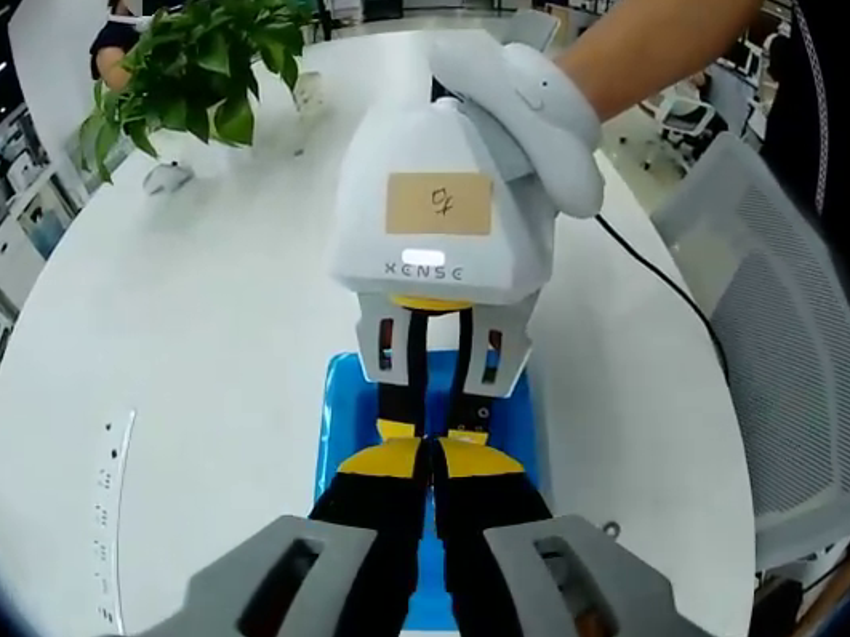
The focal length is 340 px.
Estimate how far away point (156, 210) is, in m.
0.432
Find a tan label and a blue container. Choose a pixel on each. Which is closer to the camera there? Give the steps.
Tan label: pixel (426, 204), depth ≈ 8.1 cm
Blue container: pixel (351, 396), depth ≈ 22.0 cm
Depths: 8.1 < 22.0
Answer: tan label
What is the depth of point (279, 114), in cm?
60.8
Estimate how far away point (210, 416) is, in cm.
22.7
